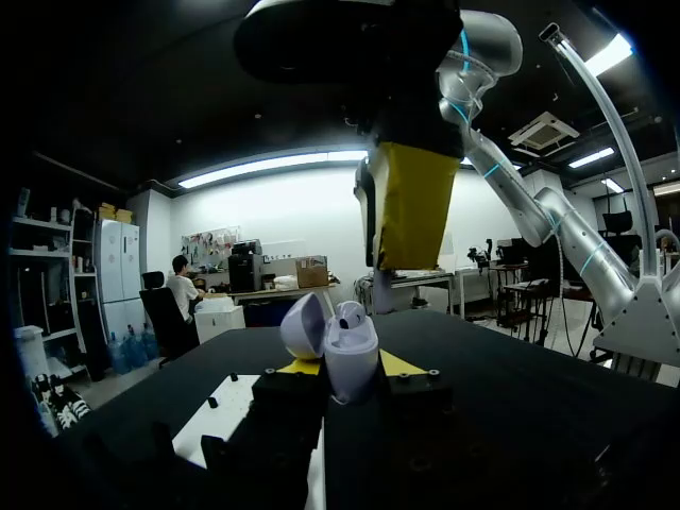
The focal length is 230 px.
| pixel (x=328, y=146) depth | 8.8 feet. |
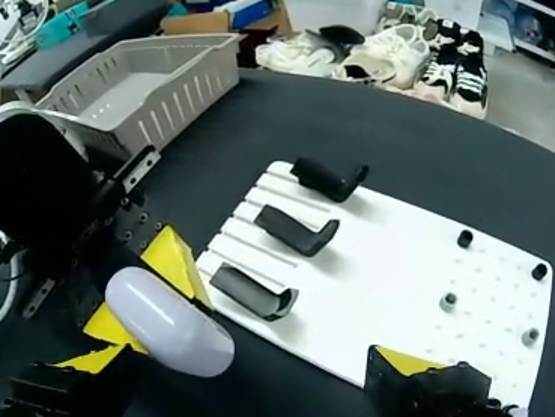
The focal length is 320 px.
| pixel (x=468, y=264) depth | 0.7 feet. |
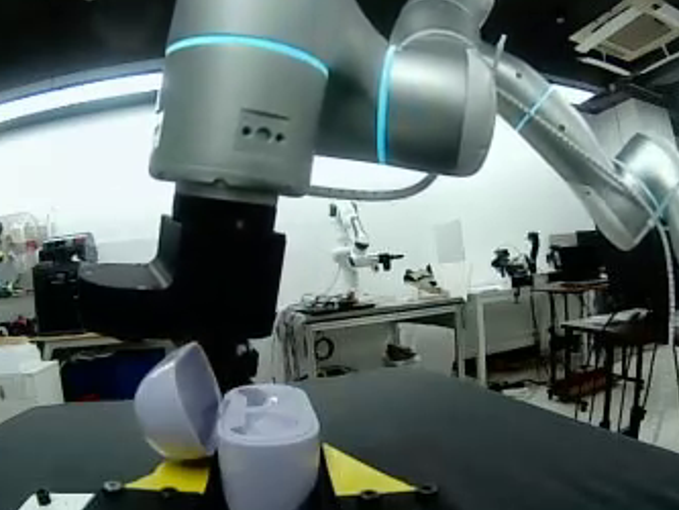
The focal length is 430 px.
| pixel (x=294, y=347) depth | 8.3 feet. |
